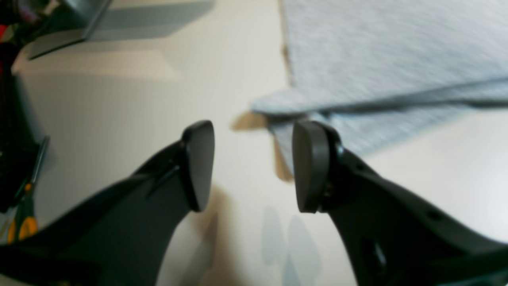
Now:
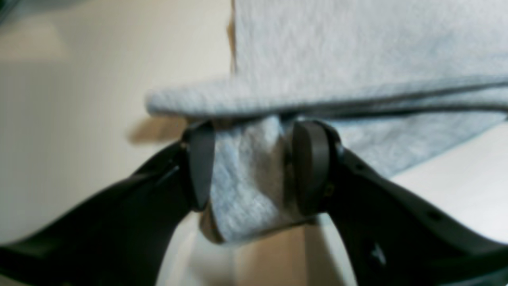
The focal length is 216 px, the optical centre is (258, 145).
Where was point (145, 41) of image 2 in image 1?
[226, 64]
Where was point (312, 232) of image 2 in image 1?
hidden
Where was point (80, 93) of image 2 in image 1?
[191, 103]
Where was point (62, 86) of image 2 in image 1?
[178, 99]
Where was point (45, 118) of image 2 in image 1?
[173, 119]
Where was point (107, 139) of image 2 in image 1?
[217, 130]
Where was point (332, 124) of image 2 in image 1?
[354, 112]
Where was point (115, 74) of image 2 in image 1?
[211, 89]
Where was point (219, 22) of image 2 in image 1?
[275, 47]
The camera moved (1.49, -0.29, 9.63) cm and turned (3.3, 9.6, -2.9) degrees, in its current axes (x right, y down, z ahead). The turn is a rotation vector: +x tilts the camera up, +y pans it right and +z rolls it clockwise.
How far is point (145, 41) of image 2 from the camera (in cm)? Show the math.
Same point in image 1: (226, 64)
Lens distortion: small
Without the rotation = (226, 64) rotated by (-3.3, -9.6, 2.9) degrees = (193, 73)
Parallax in x = 193 − 145 = 48 px
Pixels from centre = 193 − 258 = -65 px
Depth = (focal length × move right − pixels from centre × move ahead) ÷ parallax = (216 × 1.49 − (-65) × 9.63) ÷ 48 = (321.84 − (-625.95)) ÷ 48 = 947.79 ÷ 48 = 19.7 cm
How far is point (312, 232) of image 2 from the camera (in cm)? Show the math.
Same point in image 1: hidden, so can't triangulate
Estimated depth ≈ 10.1 cm
